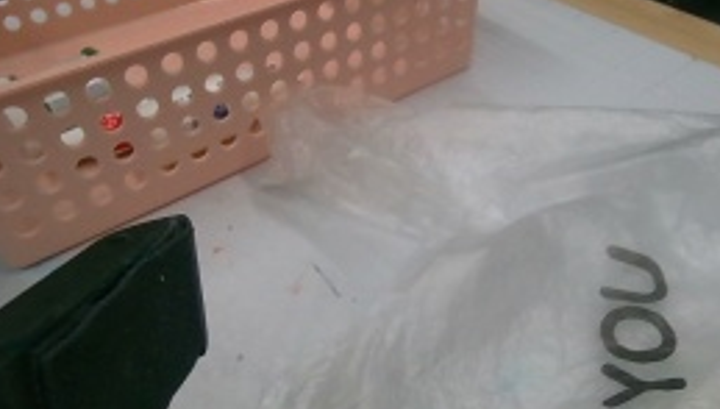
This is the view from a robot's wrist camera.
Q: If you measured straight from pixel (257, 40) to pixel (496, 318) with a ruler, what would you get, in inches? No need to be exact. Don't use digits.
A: Six inches.
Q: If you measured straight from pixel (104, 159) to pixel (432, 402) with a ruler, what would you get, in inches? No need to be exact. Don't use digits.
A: Seven inches.
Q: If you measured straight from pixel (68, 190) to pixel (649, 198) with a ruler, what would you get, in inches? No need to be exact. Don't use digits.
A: Ten inches.
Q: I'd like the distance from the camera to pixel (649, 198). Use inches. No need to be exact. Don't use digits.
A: Ten inches.
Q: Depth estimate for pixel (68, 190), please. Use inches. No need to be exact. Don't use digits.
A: Ten inches.
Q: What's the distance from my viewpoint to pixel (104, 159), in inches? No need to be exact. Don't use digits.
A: Ten inches.
